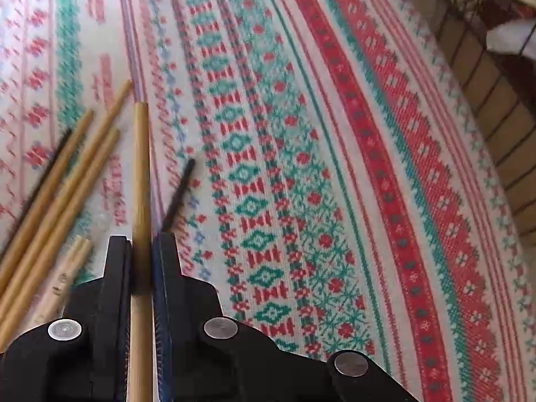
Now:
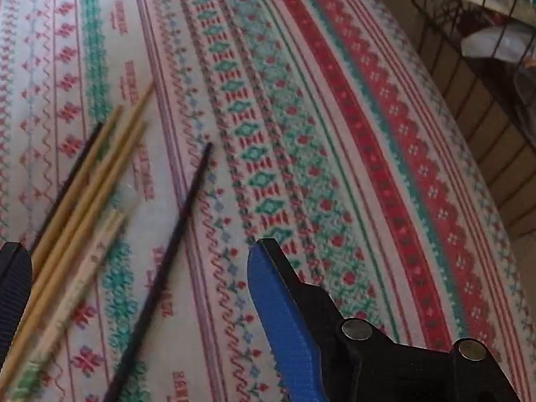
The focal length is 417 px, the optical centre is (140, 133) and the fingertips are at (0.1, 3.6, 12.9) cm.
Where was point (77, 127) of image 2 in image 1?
[44, 133]
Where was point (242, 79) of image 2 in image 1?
[234, 79]
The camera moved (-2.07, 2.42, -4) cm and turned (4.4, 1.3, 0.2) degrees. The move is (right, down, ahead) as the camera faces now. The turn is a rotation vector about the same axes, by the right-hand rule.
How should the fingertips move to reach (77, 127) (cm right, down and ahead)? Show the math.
Same point in image 1: (44, 133)
Lens distortion: small
Corrected for the turn = (44, 133) rotated by (-4.4, -1.3, -0.2) degrees = (34, 166)
Disparity in x = 34 − 77 = -43 px
Pixels from centre = 34 − 140 = -106 px
Depth = (focal length × move right − pixels from centre × move ahead) ÷ disparity = (417 × (-2.07) − (-106) × (-4)) ÷ (-43) = (-863.19 − 424) ÷ (-43) = -1287.19 ÷ (-43) = 29.9 cm
Right of the camera = (x − centre x) × depth ÷ focal length = (77 − 140) × 29.9 ÷ 417 = -4.5 cm
Down from the camera = (y − centre y) × depth ÷ focal length = (127 − 133) × 29.9 ÷ 417 = -0.4 cm
From the fingertips = (right, down, depth) − fingertips = (-4.5, -0.4, 29.9) − (0.1, 3.6, 12.9) = (-4.6, -4.0, 17.0) cm
If I closed now, would that point be between the fingertips? no
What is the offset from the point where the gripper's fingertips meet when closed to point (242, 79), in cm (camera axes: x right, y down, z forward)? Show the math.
Same point in image 1: (234, 79)
Lens distortion: small
Corrected for the turn = (234, 79) rotated by (-4.4, -1.3, -0.2) degrees = (223, 111)
Disparity in y = 111 − 79 = 32 px
Pixels from centre = 111 − 133 = -22 px
Depth = (focal length × move down − pixels from centre × move ahead) ÷ disparity = (417 × 2.42 − (-22) × (-4)) ÷ 32 = (1009.14 − 88) ÷ 32 = 921.14 ÷ 32 = 28.8 cm
Right of the camera ≈ 7.2 cm
Down from the camera ≈ -3.8 cm
From the fingertips = (right, down, depth) − fingertips = (7.2, -3.8, 28.8) − (0.1, 3.6, 12.9) = (7.1, -7.4, 15.9) cm
If I closed now, would that point be between the fingertips? no
